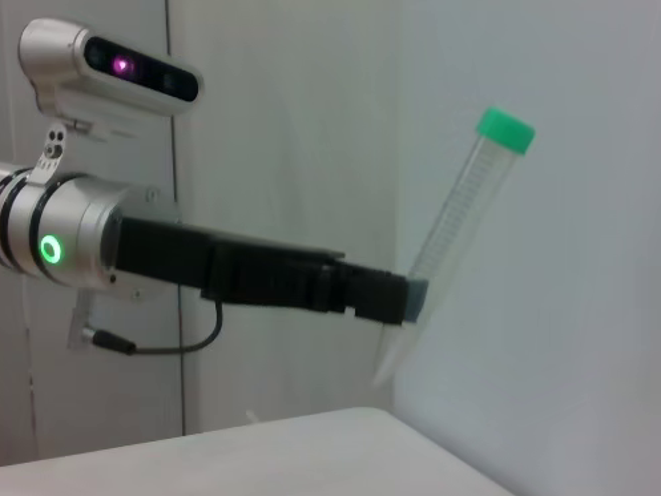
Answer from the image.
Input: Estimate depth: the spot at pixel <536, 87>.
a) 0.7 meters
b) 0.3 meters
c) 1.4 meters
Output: a
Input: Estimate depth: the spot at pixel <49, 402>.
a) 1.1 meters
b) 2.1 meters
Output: b
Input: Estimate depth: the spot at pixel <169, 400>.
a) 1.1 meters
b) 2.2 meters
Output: b
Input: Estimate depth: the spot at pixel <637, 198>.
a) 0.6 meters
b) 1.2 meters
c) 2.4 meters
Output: a
